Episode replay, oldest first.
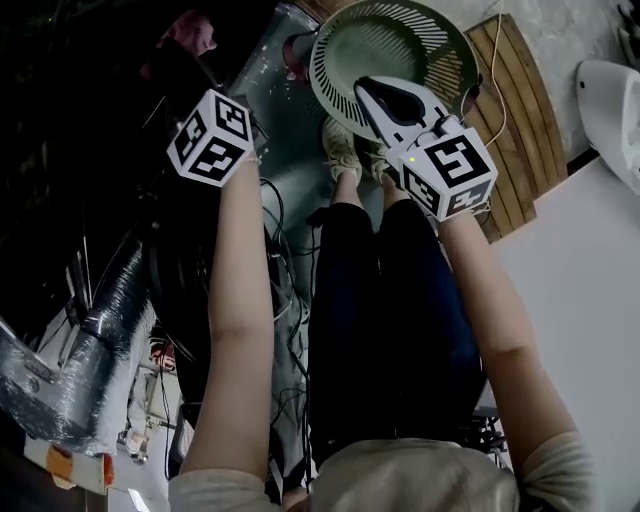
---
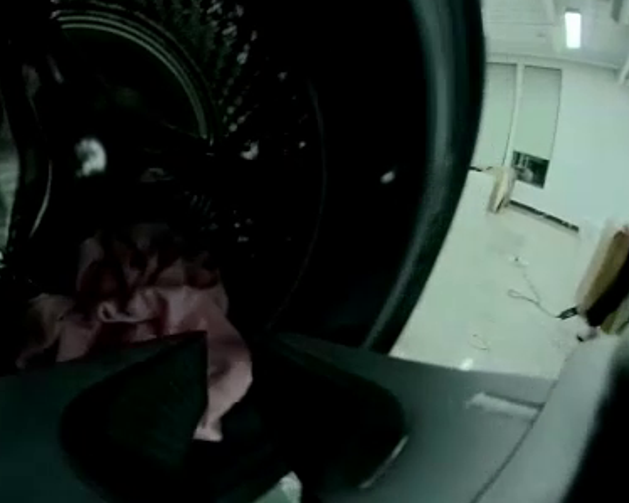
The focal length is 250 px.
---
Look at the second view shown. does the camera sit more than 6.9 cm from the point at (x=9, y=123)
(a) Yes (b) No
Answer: (a)
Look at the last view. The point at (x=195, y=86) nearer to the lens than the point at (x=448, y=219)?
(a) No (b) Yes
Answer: (a)
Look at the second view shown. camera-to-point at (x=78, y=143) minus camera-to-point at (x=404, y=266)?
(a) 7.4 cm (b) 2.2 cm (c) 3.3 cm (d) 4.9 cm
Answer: (a)
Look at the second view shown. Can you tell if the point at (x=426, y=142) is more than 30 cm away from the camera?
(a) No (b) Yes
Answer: (a)
